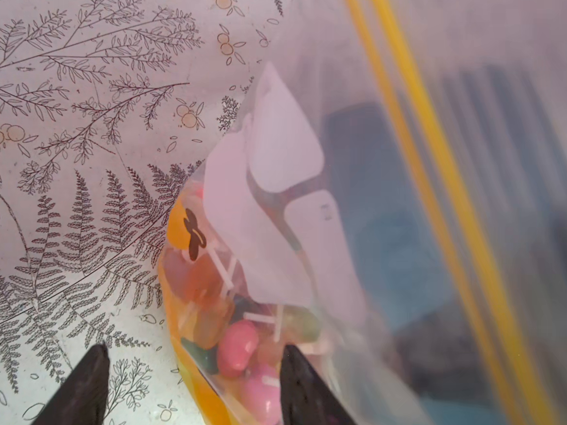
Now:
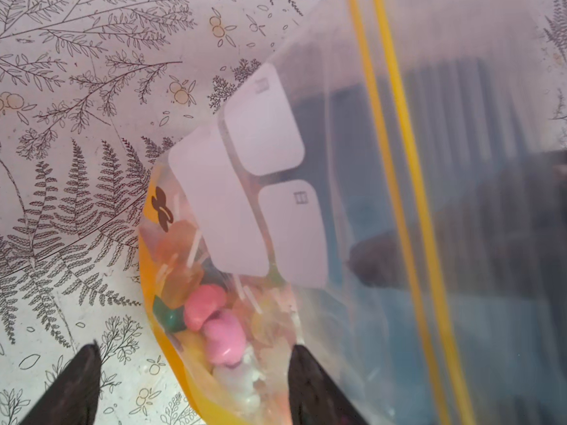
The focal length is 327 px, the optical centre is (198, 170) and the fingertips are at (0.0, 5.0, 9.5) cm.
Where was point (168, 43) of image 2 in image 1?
[174, 63]
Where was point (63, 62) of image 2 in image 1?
[65, 89]
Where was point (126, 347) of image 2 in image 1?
[135, 392]
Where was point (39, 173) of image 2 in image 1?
[42, 208]
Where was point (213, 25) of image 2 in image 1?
[221, 42]
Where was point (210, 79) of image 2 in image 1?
[219, 99]
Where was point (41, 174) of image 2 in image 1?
[44, 209]
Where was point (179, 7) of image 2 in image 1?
[185, 25]
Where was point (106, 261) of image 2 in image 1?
[112, 300]
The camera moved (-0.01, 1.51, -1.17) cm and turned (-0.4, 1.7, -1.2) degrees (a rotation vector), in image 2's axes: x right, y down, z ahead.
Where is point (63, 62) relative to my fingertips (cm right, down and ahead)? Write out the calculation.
In image 1: (65, 89)
Lens distortion: small, but non-square pixels can throw off triangulation
Estimated depth ≈ 20.9 cm
Right of the camera ≈ -8.6 cm
Down from the camera ≈ -6.5 cm
From the fingertips = (right, down, depth) - fingertips = (-8.6, -6.5, 20.9) - (0.0, 5.0, 9.5) = (-8.6, -11.5, 11.4) cm
Is that point where the fingertips would close? no
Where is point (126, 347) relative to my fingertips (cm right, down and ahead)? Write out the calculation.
In image 1: (135, 392)
Lens distortion: small
Without the rotation = (135, 392) rotated by (0.4, -1.7, 1.2) degrees = (121, 389)
Shift in y = 389 - 347 = 42 px
Pixels from centre = 389 - 170 = 219 px
Depth = (focal length · move down - pixels from centre · move ahead) / shift = (327 · 1.51 - 219 · (-1.17)) / 42 = (493.77 - (-256.23)) / 42 = 750 / 42 = 17.9 cm
Right of the camera ≈ -3.9 cm
Down from the camera ≈ 9.1 cm
From the fingertips = (right, down, depth) - fingertips = (-3.9, 9.1, 17.9) - (0.0, 5.0, 9.5) = (-3.9, 4.1, 8.4) cm
Is that point where the fingertips would close? no
